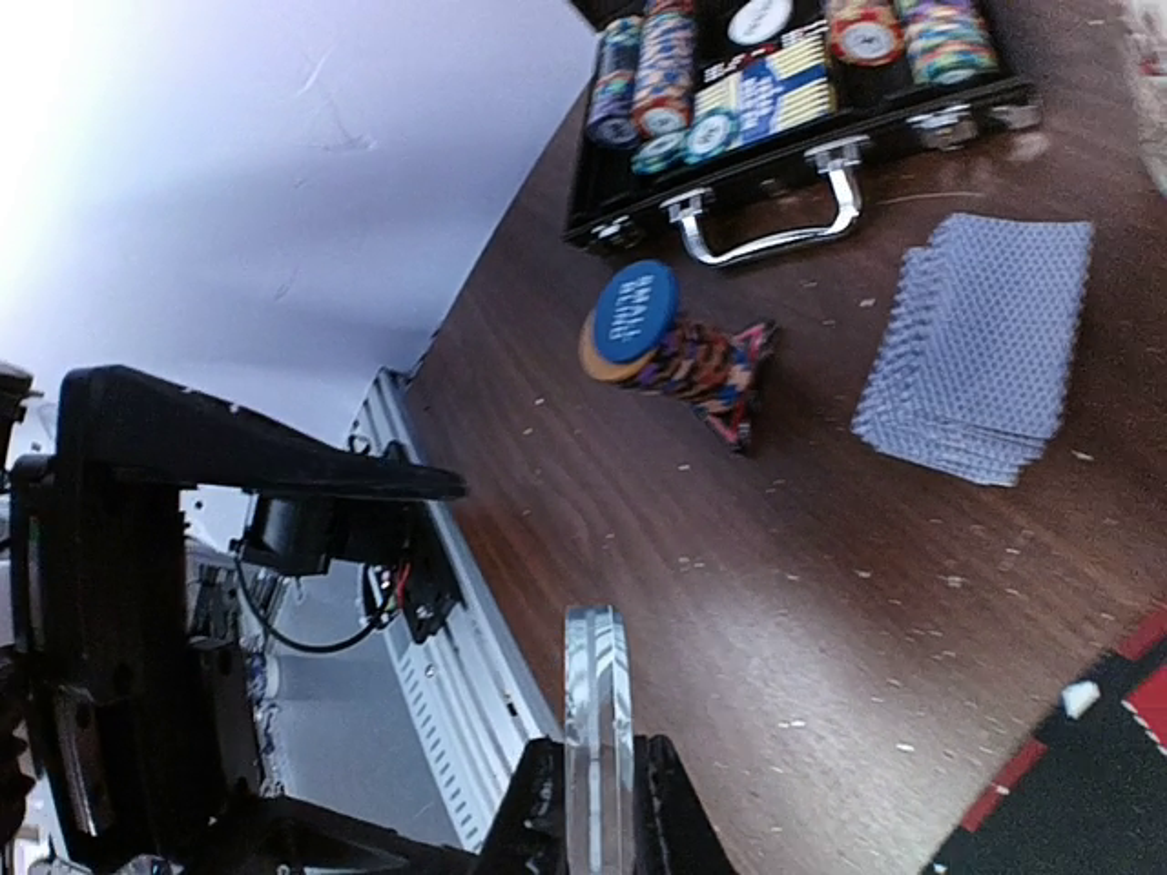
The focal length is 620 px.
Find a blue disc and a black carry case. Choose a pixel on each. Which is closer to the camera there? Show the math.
Blue disc: at (639, 301), depth ≈ 26.4 cm
Black carry case: at (888, 117), depth ≈ 23.5 cm
Comparison: 23.5 < 26.4
Answer: black carry case
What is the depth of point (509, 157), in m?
0.575
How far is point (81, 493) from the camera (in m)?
0.094
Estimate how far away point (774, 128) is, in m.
0.292
